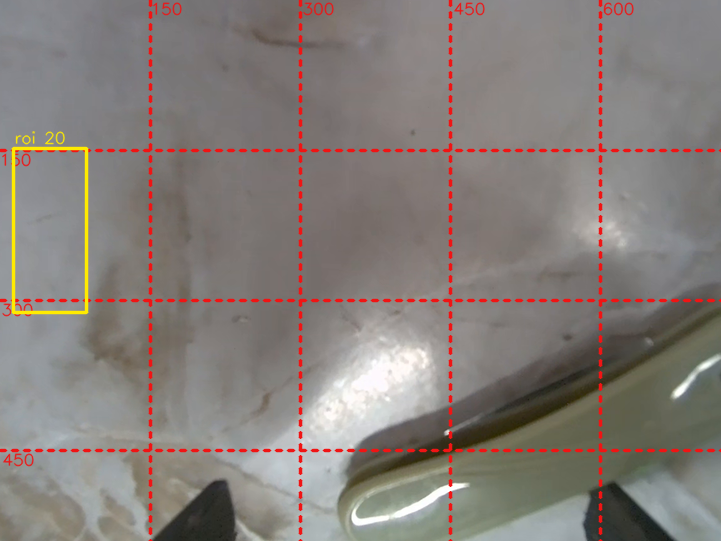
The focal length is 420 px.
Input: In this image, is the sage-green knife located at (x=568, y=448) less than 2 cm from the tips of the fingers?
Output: Nope
